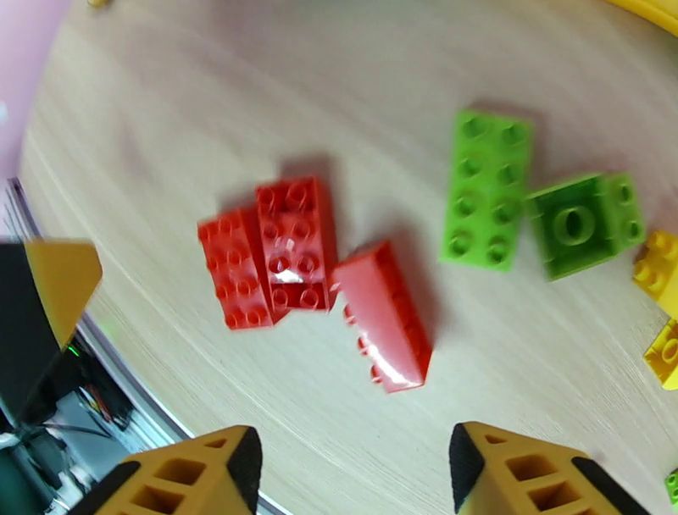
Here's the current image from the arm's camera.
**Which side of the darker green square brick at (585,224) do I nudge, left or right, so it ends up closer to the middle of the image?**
Right

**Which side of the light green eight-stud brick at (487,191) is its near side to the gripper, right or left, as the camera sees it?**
Left

